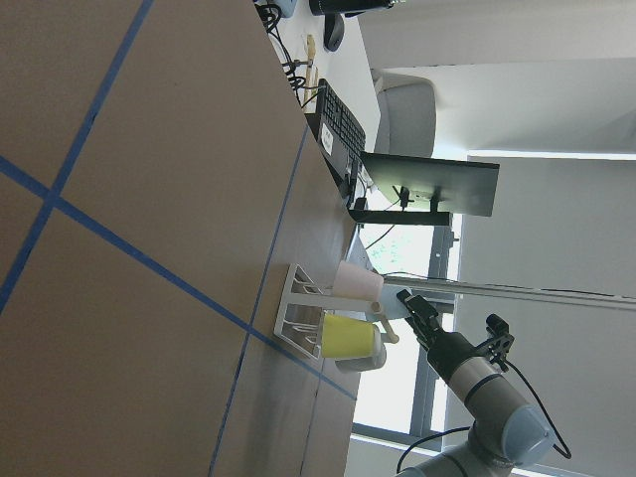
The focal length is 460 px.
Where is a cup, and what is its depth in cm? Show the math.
Position in the image: (354, 282)
Opposite edges: (334, 277), (381, 289)
Apparent size = sqrt((381 - 334)**2 + (289 - 277)**2) = 49 px
Actual size ~ 8.3 cm
Depth = focal length * actual size / apparent size = 460 * 8.3 / 49 = 77.9 cm
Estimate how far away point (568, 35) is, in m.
2.139
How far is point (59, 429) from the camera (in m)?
0.391
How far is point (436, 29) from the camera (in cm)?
234.9
